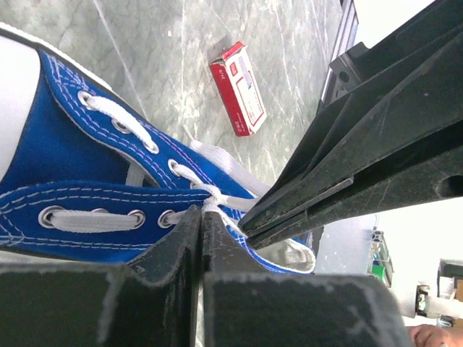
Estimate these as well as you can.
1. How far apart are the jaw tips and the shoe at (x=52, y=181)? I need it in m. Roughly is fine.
The fingertips are 0.07 meters from the shoe at (x=52, y=181).
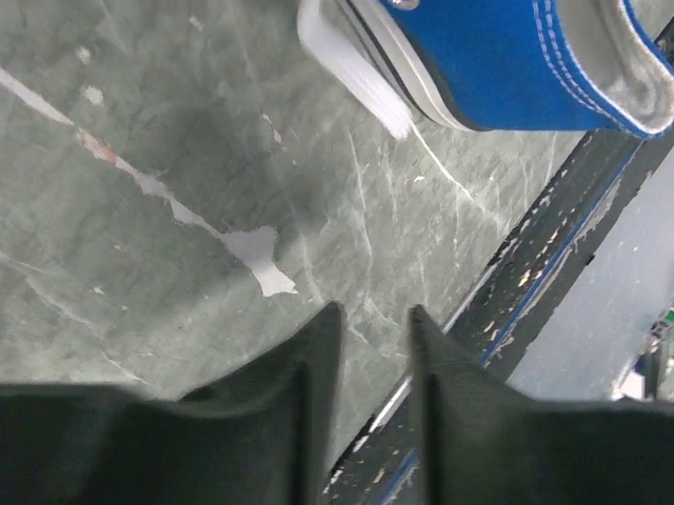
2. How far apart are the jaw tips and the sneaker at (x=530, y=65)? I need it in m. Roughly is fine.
The fingertips are 0.08 meters from the sneaker at (x=530, y=65).
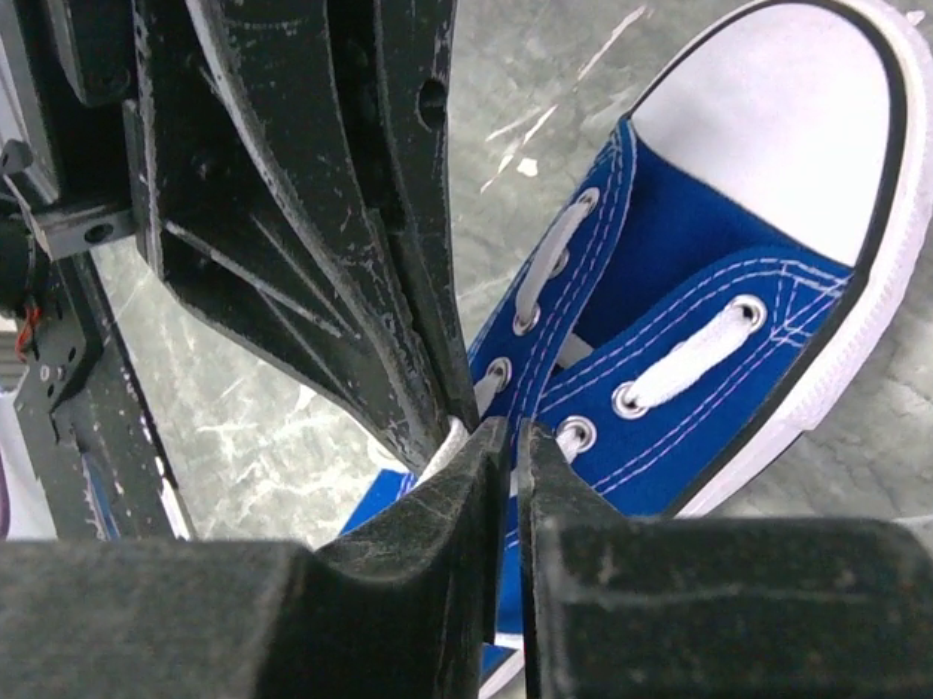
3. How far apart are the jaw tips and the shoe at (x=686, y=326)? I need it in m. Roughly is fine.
The fingertips are 0.05 meters from the shoe at (x=686, y=326).
